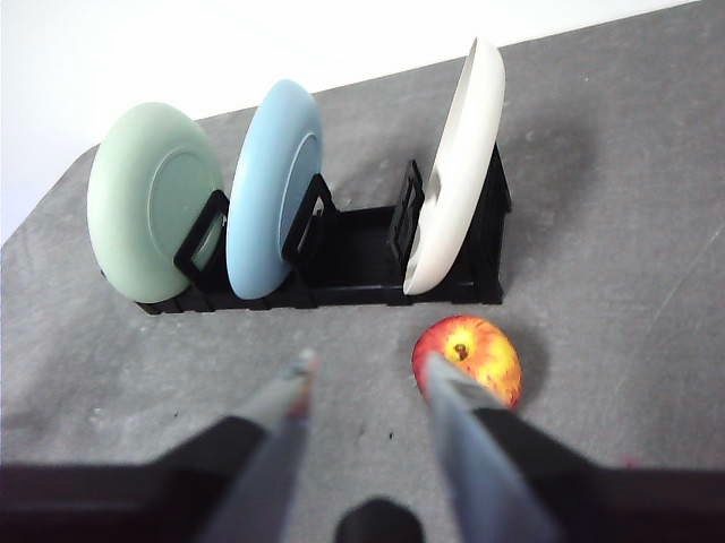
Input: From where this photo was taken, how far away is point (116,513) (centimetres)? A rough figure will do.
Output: 5 centimetres
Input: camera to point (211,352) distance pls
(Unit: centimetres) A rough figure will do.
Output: 51 centimetres
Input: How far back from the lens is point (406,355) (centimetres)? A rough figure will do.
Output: 42 centimetres
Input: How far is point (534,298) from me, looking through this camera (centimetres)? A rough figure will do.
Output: 41 centimetres
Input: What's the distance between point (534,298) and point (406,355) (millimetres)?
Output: 113 millimetres
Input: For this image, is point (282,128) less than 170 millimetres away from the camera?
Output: no
